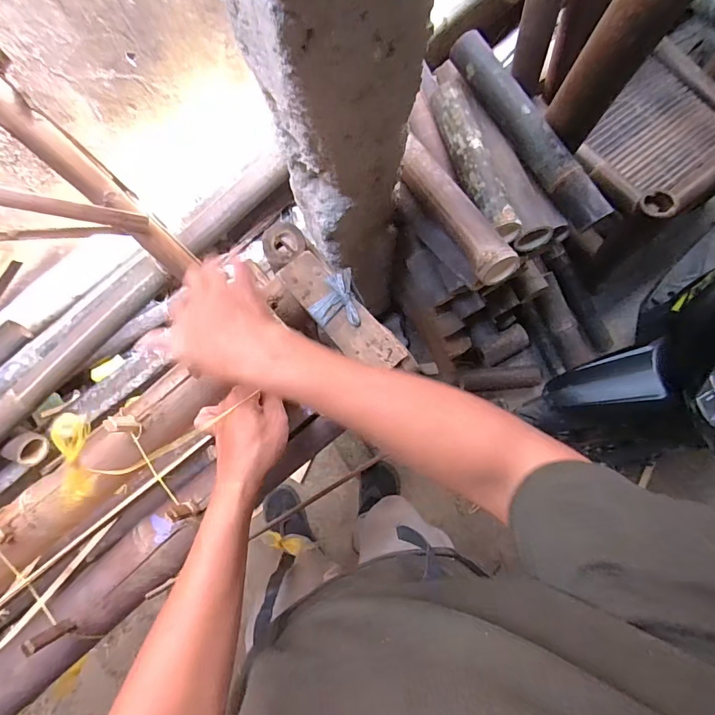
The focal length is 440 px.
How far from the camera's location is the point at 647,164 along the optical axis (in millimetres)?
1219

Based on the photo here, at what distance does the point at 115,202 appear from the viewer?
77.2cm

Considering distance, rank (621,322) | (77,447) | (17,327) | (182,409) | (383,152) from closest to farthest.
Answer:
(77,447) < (182,409) < (383,152) < (17,327) < (621,322)

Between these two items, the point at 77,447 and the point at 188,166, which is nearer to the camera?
the point at 77,447

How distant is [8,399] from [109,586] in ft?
2.463

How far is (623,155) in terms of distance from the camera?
4.005 ft

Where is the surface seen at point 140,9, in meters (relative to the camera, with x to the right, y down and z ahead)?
(-0.453, -0.728, 0.929)

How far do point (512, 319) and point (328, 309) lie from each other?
1038 mm

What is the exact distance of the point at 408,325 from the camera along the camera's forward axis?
1479 mm

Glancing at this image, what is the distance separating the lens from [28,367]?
1043 mm

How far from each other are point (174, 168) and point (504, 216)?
872 millimetres

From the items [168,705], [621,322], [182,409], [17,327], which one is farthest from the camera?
[621,322]

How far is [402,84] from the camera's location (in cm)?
51.5

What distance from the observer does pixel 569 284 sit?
1.366m

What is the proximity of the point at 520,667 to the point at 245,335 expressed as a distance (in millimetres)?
293

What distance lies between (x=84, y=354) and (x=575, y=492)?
108.9 centimetres

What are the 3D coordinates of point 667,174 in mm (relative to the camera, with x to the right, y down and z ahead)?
(850, -503, 1212)

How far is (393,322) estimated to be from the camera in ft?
4.682

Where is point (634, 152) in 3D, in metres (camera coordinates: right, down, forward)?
(0.767, -0.567, 1.224)

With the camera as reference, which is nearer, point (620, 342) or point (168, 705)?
point (168, 705)

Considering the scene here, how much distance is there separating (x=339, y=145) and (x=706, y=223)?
130.4 centimetres

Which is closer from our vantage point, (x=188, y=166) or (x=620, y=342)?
(x=188, y=166)

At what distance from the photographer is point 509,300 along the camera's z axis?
1.074 metres
